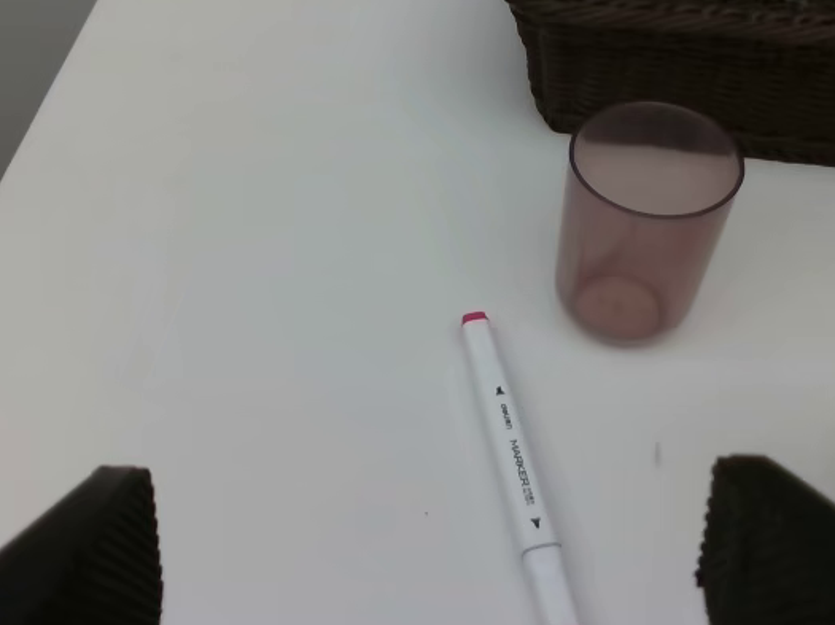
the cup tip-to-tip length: 10.1cm
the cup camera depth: 33.9cm
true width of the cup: 5.9cm
